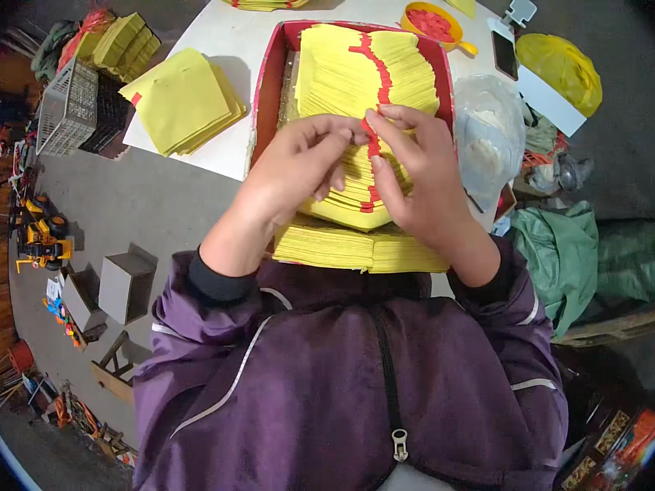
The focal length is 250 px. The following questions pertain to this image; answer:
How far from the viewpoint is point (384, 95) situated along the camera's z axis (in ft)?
0.893

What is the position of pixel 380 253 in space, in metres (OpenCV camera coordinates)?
(0.061, 0.009, 0.286)

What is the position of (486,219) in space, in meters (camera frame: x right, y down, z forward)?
(0.318, -0.051, 0.429)

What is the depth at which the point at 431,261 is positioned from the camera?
283 mm

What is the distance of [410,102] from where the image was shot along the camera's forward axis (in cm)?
27.2

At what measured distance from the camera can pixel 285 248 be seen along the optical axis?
0.282 metres

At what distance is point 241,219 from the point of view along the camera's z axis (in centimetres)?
19.7

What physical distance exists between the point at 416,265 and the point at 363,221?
0.273 ft

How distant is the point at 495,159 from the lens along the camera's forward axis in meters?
0.381

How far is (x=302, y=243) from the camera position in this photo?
11.09 inches

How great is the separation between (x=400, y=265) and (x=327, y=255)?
0.088 metres

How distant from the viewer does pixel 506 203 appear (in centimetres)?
65.7

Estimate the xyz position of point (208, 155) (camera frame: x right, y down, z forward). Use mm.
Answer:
(-213, -161, 393)

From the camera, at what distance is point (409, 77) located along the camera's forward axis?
273 millimetres

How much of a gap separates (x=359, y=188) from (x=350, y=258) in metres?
0.082

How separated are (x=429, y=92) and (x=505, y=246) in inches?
9.05
